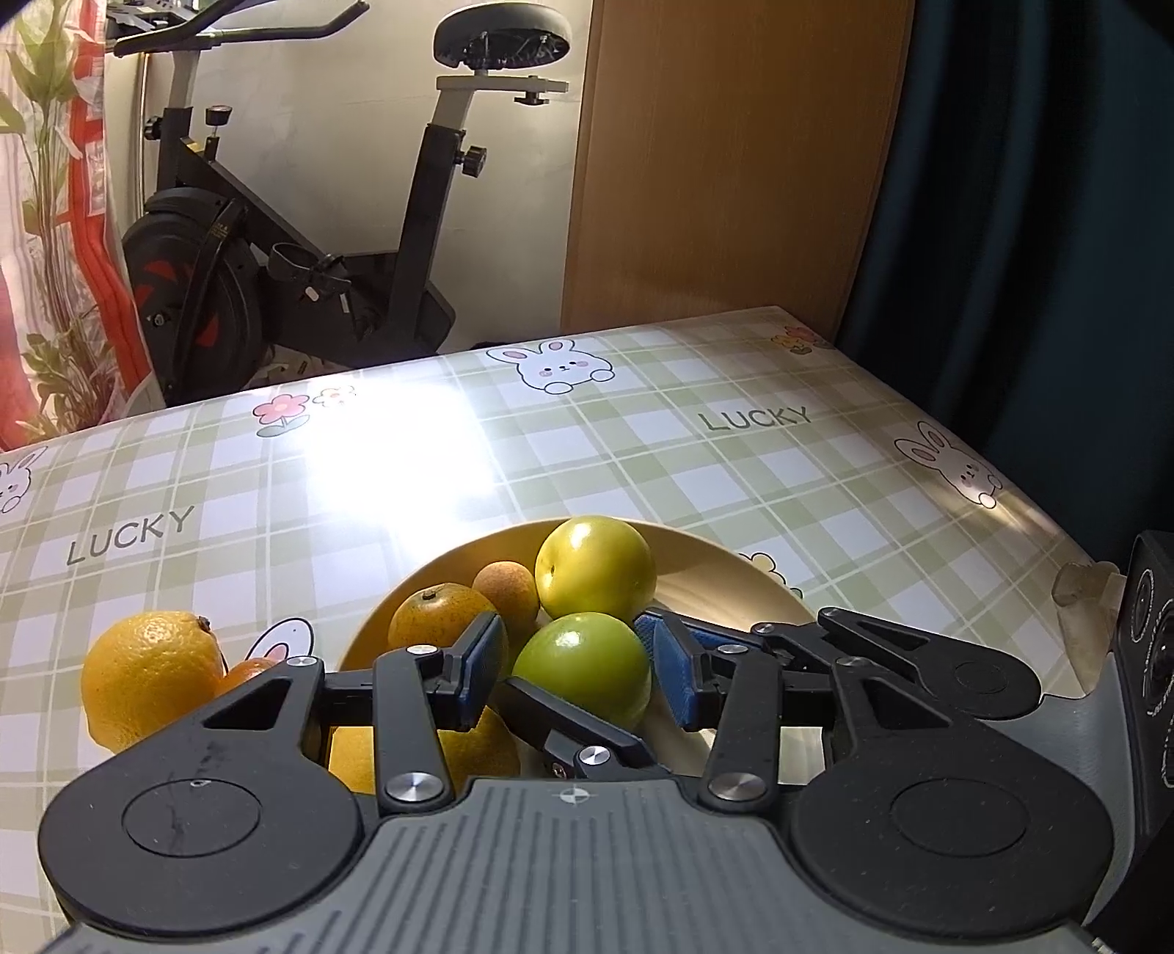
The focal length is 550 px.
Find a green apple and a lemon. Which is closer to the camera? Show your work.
Green apple: pixel (596, 564), depth ≈ 18.9 cm
Lemon: pixel (152, 667), depth ≈ 13.0 cm
Compare the depths: 13.0 < 18.9
Closer to the camera: lemon
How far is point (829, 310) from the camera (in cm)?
52.4
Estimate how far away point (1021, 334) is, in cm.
33.3
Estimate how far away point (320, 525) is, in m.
0.25
